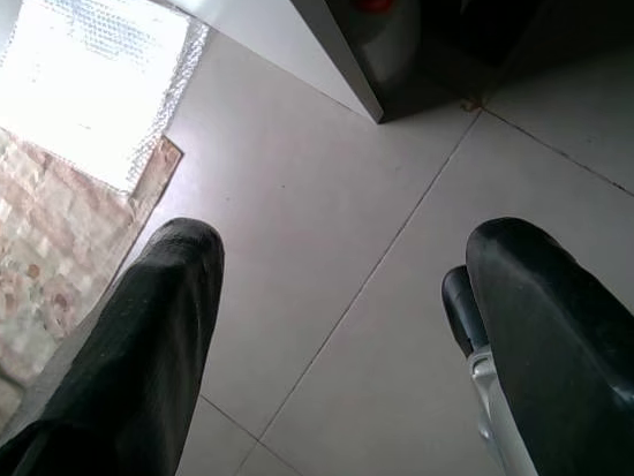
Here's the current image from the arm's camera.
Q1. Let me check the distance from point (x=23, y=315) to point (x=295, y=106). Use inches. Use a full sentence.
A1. The actual distance between point (x=23, y=315) and point (x=295, y=106) is close to 23.5 inches.

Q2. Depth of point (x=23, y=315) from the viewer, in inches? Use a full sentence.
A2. Along the camera's viewing axis, point (x=23, y=315) is 32.1 inches out.

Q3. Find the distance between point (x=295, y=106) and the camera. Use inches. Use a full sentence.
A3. From where the picture was taken, point (x=295, y=106) is about 26.0 inches away.

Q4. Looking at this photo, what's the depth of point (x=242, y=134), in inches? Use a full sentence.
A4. The depth of point (x=242, y=134) is 26.9 inches.

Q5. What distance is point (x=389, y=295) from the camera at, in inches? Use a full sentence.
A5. Point (x=389, y=295) is at a depth of 26.0 inches.

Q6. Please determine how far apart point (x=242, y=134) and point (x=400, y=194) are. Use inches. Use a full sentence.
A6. In the real scene, point (x=242, y=134) and point (x=400, y=194) are separated by 9.6 inches, point to point.

